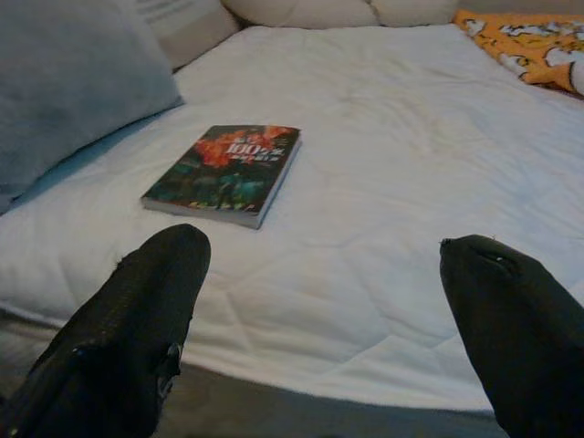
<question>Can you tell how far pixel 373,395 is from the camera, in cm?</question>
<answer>That's 30.0 cm.</answer>
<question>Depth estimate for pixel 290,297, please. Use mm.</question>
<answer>338 mm, roughly.</answer>
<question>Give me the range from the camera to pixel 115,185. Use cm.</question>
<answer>46.9 cm from the camera.</answer>
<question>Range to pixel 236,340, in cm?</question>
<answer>33.1 cm, roughly.</answer>
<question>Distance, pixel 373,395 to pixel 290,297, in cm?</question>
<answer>It's about 10.5 cm.</answer>
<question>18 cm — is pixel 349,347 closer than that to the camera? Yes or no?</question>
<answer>no</answer>
